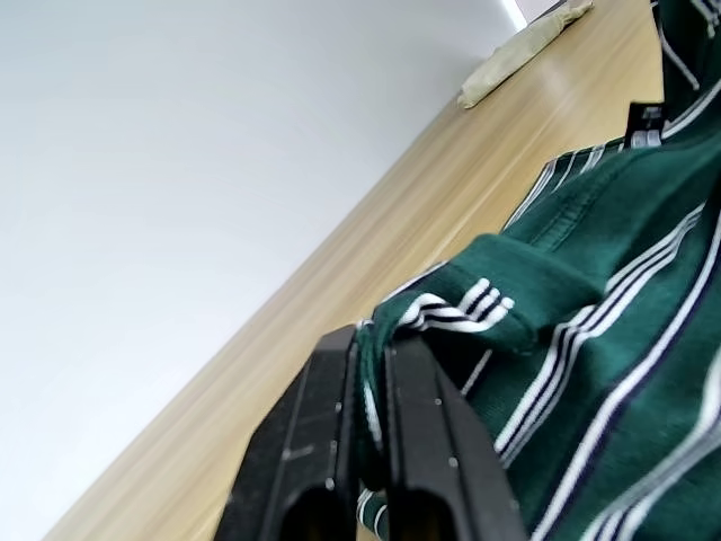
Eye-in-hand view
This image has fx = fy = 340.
Tell me the distance from the viewpoint to the bare white wall at [169, 145]. Measure in mm. No need to be exact. Digits only. Answer: 531
Need to know the nearer one: the spot at pixel [560, 511] or the spot at pixel [49, 70]. Answer: spot at pixel [560, 511]
Which is closer to where the photo was taken from, the spot at pixel [389, 388] or the spot at pixel [7, 268]? Answer: spot at pixel [389, 388]
